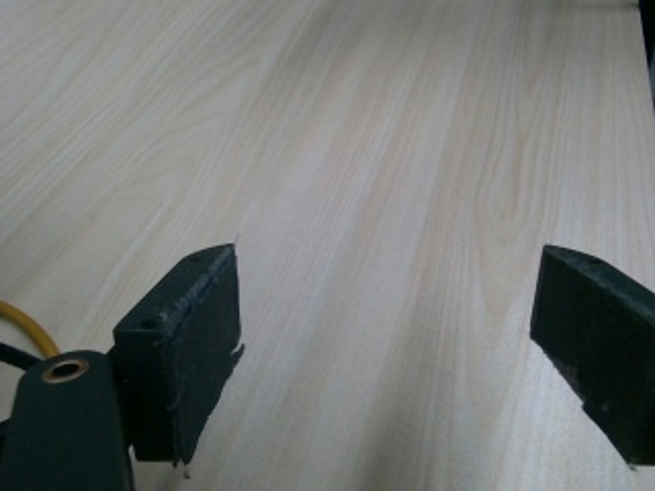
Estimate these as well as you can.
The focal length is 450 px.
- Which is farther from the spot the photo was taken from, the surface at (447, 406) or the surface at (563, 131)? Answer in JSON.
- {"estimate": "surface at (563, 131)"}
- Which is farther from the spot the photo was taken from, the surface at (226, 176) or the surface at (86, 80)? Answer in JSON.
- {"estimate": "surface at (86, 80)"}
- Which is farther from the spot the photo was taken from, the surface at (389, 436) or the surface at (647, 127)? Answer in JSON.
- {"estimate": "surface at (647, 127)"}
